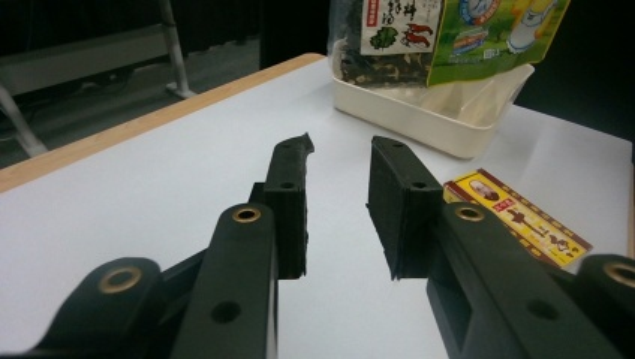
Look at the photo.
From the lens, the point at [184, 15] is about 2138 mm away.
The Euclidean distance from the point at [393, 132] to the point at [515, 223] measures 196 mm.
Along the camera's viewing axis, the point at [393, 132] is 440 mm out.
